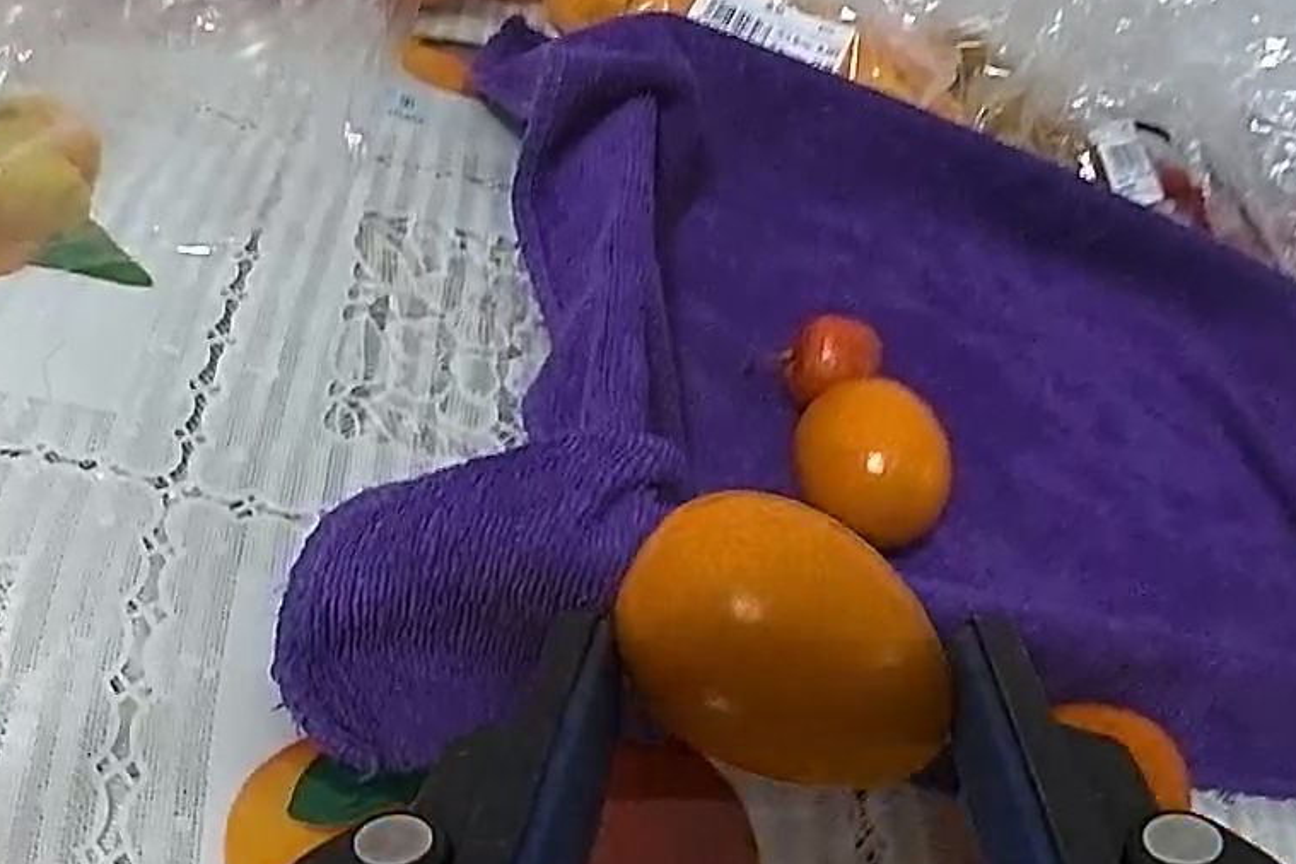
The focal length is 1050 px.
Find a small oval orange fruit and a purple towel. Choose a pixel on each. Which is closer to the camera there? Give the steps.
Small oval orange fruit: at (767, 634), depth ≈ 11.0 cm
Purple towel: at (1156, 410), depth ≈ 32.4 cm
Compare the depths: 11.0 < 32.4
Answer: small oval orange fruit
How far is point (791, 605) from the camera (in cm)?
11.1
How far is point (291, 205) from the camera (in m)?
0.227
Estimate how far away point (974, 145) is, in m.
0.344
